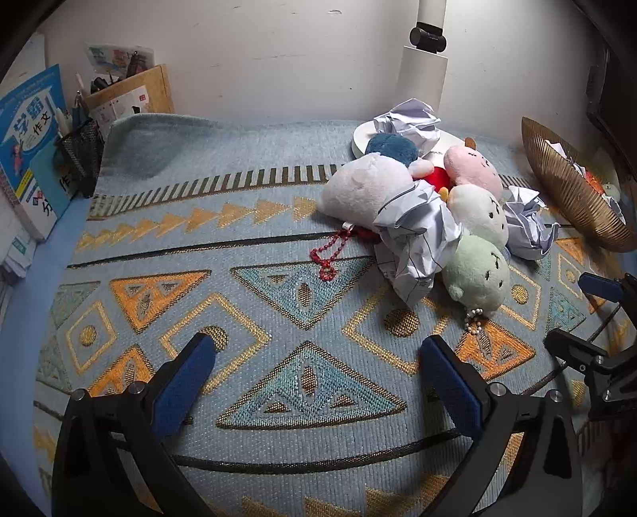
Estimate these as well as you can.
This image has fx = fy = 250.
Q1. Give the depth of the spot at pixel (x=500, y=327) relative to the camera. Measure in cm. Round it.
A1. 11 cm

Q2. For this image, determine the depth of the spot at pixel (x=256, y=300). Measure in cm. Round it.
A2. 12 cm

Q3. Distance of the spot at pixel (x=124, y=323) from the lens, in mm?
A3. 111 mm

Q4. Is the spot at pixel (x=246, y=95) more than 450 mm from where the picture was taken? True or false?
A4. False

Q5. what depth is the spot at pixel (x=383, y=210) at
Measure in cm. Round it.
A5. 10 cm

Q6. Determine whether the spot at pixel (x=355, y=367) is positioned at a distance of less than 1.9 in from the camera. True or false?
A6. False

